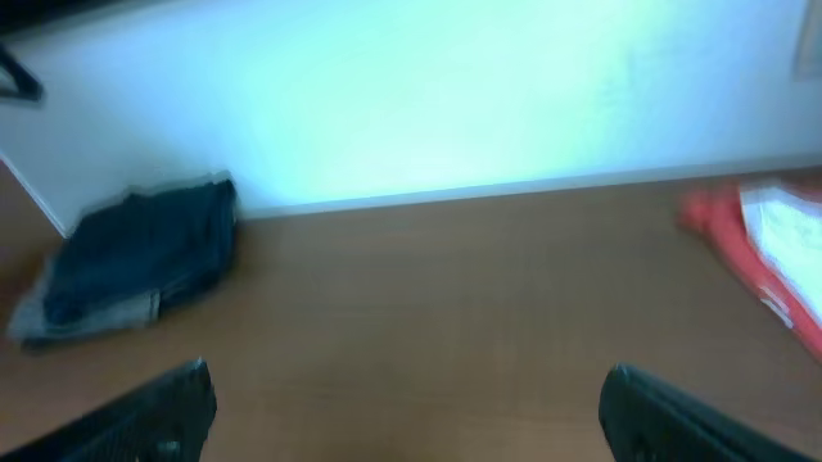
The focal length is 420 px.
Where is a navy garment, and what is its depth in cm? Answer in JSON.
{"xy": [152, 244], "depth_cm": 66.0}
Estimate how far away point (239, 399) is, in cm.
44.5
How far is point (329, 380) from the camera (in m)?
0.44
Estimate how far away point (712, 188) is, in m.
0.59
